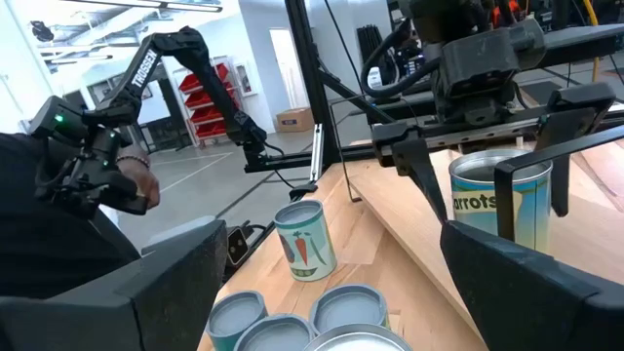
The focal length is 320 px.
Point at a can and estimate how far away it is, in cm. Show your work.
Location: (299, 218)
Opposite edges: (295, 203), (317, 278)
Span in pixels = sqrt((317 - 295)**2 + (278 - 203)**2) = 78 px
Actual span ~ 9.9 cm
Distance = focal length * actual span / span in pixels = 320 * 9.9 / 78 = 40.6 cm
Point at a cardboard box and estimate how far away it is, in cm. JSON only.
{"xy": [295, 120], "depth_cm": 504.5}
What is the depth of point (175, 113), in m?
4.640
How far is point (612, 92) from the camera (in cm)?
22.7
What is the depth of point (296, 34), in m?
0.763
